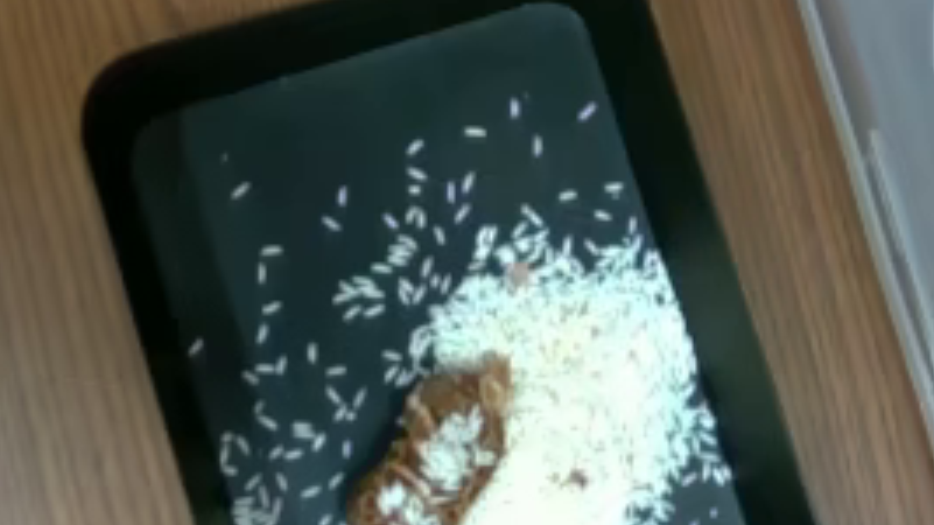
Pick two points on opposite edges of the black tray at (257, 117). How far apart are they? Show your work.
Real span ≈ 19.8 cm
Edge pixels: (188, 492), (747, 321)
Apparent span = √((747 − 188)² + (492 − 321)²) = 585 px
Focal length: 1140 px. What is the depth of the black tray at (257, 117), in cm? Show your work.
Distance from the camera = focal length × real span / apparent span = 1140 × 19.8 / 585 = 38.6 cm
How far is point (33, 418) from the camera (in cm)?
39.1
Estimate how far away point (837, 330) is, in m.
0.398
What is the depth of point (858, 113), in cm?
39.9
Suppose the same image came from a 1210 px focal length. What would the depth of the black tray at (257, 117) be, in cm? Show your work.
Distance from the camera = focal length × real span / apparent span = 1210 × 19.8 / 585 = 41.0 cm
